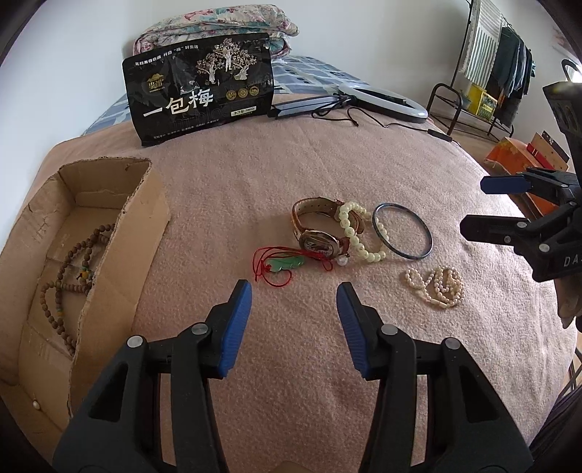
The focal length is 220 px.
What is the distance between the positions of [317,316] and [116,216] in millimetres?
213

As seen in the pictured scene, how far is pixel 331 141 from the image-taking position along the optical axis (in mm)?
311

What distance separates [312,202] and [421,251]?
116 mm

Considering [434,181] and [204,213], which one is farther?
[434,181]

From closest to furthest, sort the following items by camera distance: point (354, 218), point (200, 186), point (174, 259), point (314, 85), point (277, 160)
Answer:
point (174, 259) → point (354, 218) → point (200, 186) → point (277, 160) → point (314, 85)

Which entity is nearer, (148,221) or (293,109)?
(148,221)

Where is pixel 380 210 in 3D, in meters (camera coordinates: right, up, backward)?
(0.093, 0.020, -0.221)

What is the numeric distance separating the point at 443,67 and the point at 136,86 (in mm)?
2366

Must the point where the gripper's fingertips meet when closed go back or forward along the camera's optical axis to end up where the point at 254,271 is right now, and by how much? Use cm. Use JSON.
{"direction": "forward", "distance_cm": 3.5}

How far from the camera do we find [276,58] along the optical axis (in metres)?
0.839

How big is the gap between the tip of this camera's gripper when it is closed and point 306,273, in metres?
0.040

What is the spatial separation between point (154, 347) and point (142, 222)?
0.103 metres

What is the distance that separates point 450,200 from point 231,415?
334 mm

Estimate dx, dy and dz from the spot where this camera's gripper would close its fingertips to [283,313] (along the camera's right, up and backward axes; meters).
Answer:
(-0.006, -0.023, -0.016)

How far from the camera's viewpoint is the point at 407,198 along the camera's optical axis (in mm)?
238

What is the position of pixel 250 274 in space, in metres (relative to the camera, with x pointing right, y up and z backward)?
(-0.031, -0.033, -0.165)

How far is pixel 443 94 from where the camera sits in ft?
4.627

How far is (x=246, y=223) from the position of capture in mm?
196

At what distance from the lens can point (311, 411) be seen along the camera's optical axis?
0.341 feet

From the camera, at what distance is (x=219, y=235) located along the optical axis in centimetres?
18.5

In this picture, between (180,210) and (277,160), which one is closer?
(180,210)

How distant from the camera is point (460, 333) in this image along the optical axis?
0.447 feet

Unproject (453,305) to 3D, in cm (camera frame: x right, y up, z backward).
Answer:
(14.4, -6.8, -15.3)

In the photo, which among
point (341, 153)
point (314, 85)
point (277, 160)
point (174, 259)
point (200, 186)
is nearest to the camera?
point (174, 259)

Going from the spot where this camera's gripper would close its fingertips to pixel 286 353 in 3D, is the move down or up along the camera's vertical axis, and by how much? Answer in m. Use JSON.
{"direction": "down", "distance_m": 0.045}

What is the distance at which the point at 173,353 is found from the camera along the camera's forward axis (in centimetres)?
5.9

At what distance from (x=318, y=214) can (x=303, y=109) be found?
24.2cm
